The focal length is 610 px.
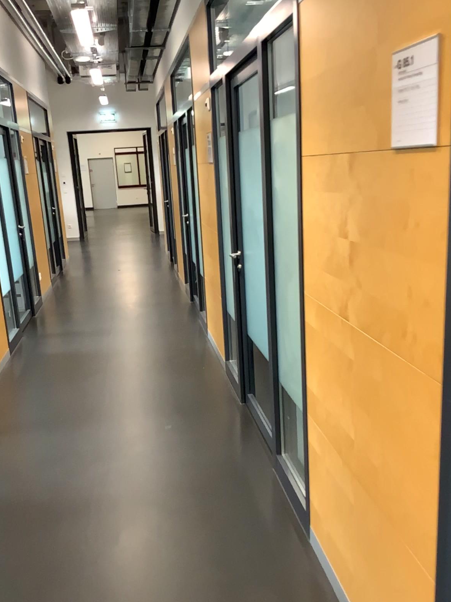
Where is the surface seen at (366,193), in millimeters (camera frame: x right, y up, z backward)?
(376, 286, -1647)

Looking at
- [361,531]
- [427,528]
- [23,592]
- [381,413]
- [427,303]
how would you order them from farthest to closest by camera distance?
1. [23,592]
2. [361,531]
3. [381,413]
4. [427,528]
5. [427,303]

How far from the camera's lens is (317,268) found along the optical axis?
2.12m

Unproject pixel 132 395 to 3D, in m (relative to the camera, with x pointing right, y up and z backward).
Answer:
(-0.65, -0.67, -4.27)

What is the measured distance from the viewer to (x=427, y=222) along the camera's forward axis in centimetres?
133

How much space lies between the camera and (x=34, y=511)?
9.44ft

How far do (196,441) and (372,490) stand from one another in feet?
6.06

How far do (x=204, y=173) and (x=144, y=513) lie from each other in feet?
8.42

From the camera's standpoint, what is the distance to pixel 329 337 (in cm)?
206

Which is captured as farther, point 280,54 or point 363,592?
point 280,54

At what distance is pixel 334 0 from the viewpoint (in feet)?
5.80

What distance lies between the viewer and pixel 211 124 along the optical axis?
4.30 meters

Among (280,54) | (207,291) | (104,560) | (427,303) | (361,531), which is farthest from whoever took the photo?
(207,291)

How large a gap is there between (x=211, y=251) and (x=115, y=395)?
51.5 inches

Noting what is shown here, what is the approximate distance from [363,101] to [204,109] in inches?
114

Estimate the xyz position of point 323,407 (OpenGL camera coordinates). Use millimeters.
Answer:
(349, -379, -2187)

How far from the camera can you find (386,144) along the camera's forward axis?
1475mm

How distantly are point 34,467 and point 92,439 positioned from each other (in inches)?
16.2

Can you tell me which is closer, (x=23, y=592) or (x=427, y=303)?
(x=427, y=303)

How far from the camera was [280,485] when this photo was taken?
2.96m

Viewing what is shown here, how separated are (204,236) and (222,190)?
48 cm

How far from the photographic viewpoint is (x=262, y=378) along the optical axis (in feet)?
12.2

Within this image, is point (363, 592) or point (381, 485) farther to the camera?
point (363, 592)
